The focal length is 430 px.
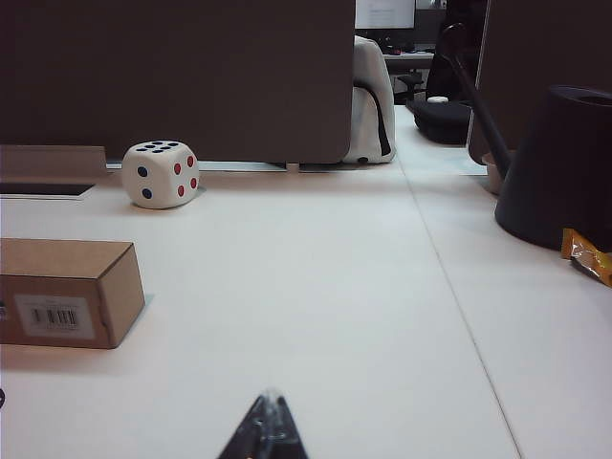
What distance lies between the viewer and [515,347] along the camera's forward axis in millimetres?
359

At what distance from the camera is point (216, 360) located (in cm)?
34.7

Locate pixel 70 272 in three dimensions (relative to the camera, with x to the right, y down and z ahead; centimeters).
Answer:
(-18.8, 3.4, 34.0)

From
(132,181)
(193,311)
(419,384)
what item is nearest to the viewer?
(419,384)

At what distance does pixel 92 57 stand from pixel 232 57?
0.228 m

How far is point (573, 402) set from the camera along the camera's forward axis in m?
0.307

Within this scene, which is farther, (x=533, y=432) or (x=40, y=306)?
(x=40, y=306)

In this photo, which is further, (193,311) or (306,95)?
(306,95)

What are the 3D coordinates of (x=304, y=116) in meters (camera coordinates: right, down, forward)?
(-0.012, -0.187, 0.726)

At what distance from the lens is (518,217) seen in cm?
54.5

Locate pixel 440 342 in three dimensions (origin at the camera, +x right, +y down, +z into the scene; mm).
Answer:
(108, 96, 364)

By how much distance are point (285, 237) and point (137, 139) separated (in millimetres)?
385

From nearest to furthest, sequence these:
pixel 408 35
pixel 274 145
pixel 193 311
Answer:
1. pixel 193 311
2. pixel 274 145
3. pixel 408 35

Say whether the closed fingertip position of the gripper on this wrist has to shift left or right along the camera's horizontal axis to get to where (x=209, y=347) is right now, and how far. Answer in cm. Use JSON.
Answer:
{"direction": "left", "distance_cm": 7.5}

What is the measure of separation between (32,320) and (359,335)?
0.267 meters

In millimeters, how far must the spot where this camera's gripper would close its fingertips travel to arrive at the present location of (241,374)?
252

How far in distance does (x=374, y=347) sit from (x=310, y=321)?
0.063m

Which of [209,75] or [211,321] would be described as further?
[209,75]

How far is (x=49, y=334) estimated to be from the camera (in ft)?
1.166

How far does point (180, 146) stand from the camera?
0.634 meters

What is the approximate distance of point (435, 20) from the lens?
11.393 ft

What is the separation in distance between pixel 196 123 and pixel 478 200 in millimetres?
476

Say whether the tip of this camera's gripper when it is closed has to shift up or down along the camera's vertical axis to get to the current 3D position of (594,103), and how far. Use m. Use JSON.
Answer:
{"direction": "up", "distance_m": 0.170}

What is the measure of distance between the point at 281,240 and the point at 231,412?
0.262 meters

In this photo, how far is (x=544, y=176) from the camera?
1.673ft

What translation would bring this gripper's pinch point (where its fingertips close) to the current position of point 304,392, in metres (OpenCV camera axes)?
(0.004, 0.082, 0.219)

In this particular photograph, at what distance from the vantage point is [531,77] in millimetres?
670
